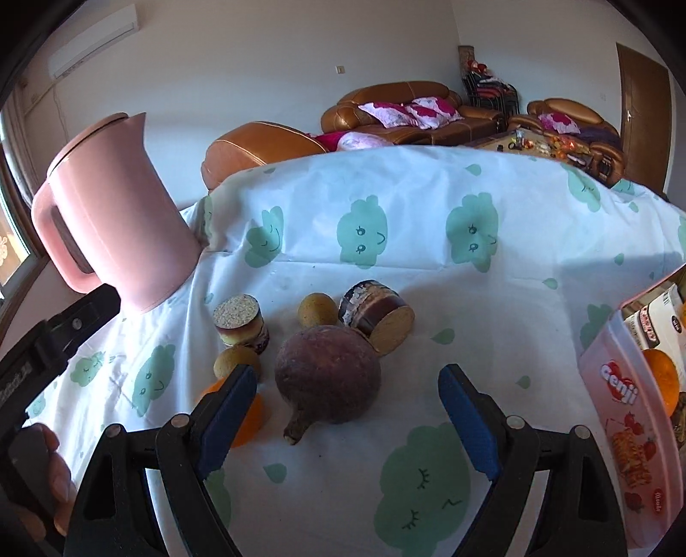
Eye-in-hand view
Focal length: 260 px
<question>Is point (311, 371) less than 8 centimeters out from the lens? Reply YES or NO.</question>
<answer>NO</answer>
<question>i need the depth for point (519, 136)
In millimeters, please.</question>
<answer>Roughly 1199 millimeters from the viewpoint.</answer>
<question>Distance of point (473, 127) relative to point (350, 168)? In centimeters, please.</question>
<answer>Best guess: 272.9 centimeters.</answer>
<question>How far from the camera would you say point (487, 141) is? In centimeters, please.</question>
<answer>Looks like 136.4 centimeters.</answer>
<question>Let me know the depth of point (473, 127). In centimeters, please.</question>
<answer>I'd say 203.4 centimeters.</answer>
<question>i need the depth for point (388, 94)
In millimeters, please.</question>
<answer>2084 millimeters, roughly.</answer>
